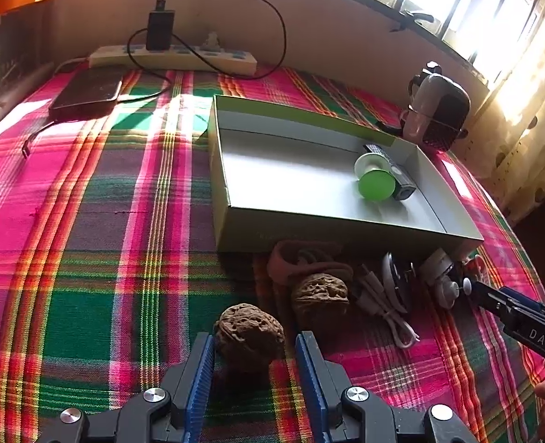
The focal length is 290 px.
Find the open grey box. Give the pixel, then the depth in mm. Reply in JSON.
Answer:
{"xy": [236, 175], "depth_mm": 214}

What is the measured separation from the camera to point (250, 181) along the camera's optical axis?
0.213 meters

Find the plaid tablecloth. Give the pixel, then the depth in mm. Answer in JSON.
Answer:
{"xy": [69, 277], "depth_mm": 123}

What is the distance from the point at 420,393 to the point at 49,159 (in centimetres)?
31.9

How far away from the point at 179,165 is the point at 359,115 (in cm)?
33.5

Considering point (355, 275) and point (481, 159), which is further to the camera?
point (481, 159)

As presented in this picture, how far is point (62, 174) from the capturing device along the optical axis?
0.170m

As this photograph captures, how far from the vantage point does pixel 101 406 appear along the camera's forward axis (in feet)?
0.286

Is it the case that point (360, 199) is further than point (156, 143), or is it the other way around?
point (360, 199)

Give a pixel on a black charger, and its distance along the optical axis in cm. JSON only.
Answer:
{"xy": [160, 29], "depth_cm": 33.5}

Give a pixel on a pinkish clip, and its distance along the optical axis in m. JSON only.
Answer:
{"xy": [303, 261], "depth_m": 0.155}

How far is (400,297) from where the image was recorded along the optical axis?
15.0 cm

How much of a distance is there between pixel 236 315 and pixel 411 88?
497 millimetres

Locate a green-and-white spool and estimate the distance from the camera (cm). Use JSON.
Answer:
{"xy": [376, 177], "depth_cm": 23.1}

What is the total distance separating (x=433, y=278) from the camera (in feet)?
0.617

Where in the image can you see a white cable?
[386,312]

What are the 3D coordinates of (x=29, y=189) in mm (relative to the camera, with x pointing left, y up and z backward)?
(174, 32, -152)

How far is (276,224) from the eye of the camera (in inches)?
5.93

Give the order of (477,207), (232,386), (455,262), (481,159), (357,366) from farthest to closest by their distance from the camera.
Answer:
(481,159), (477,207), (455,262), (357,366), (232,386)

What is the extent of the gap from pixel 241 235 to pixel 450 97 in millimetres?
396

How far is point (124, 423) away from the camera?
5.3 centimetres

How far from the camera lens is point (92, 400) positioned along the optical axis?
8.7 centimetres

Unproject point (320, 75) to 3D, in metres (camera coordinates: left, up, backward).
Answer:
(-0.105, 0.314, -0.549)
